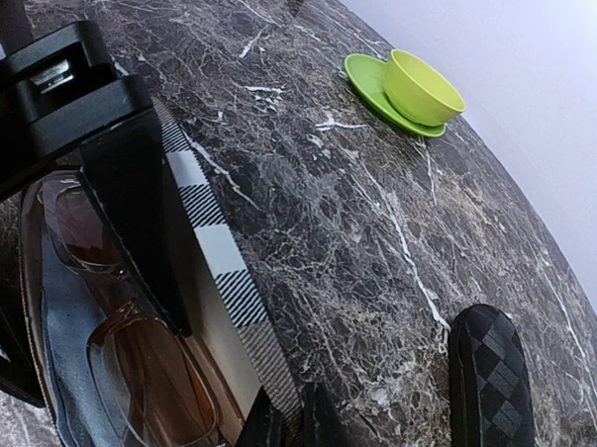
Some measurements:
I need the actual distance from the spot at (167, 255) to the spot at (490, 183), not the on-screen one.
44.8 cm
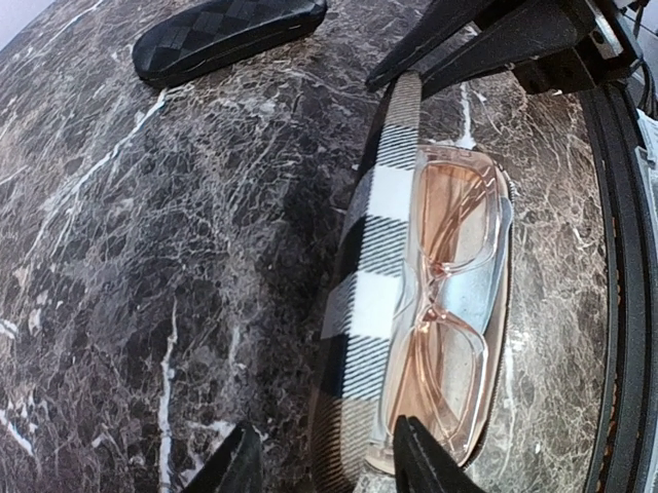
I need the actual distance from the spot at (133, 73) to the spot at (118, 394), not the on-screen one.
24.7 cm
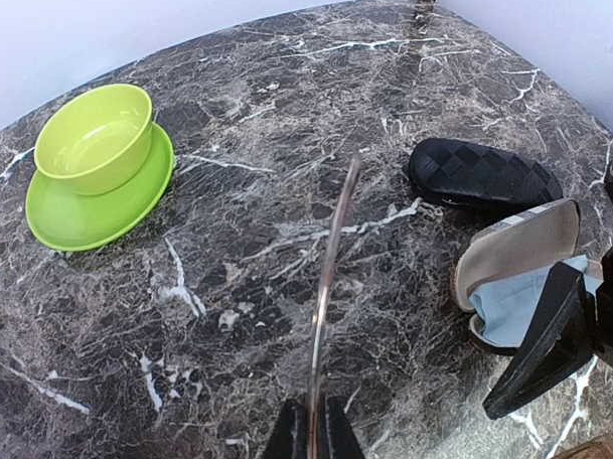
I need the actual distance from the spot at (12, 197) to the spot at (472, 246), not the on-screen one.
41.9 cm
